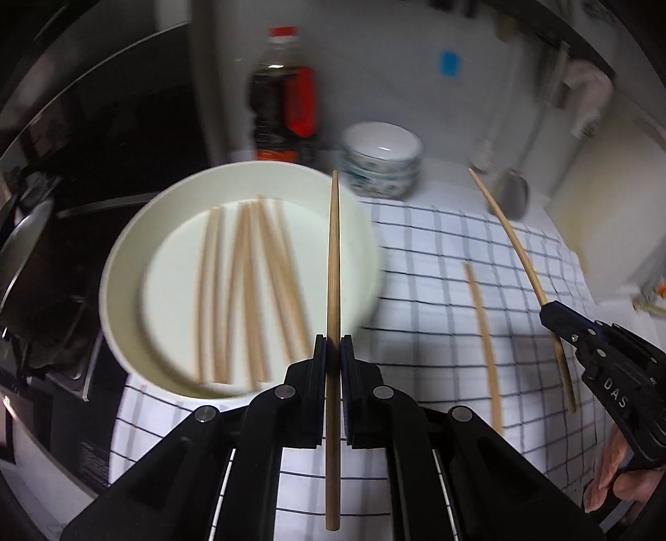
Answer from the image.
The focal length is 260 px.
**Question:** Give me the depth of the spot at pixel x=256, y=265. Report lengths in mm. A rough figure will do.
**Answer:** 273 millimeters

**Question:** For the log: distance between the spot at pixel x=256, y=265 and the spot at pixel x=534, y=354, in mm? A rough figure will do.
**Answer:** 371 millimeters

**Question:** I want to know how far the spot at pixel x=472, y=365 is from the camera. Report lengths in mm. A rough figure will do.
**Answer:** 244 millimeters

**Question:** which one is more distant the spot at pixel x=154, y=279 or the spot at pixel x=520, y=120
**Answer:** the spot at pixel x=520, y=120

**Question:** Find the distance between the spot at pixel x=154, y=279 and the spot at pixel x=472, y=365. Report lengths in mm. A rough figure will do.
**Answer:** 382 millimeters

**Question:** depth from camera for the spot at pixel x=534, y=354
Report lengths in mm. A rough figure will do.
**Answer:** 250 millimeters

